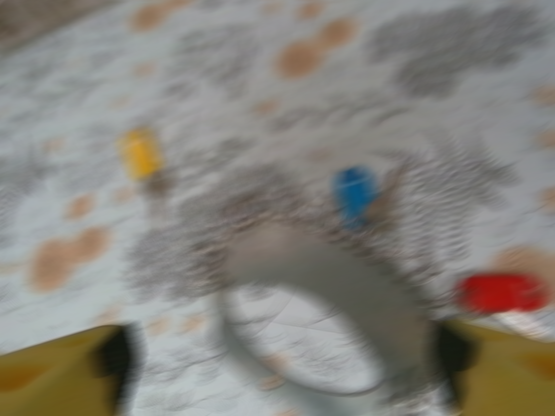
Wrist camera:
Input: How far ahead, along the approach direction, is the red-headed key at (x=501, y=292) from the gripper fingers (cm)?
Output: 8.9
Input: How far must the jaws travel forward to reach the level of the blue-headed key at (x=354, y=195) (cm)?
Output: 15.7
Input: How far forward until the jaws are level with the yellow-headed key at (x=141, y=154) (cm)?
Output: 21.5
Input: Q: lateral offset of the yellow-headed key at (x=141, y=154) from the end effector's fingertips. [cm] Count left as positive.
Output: 11.9
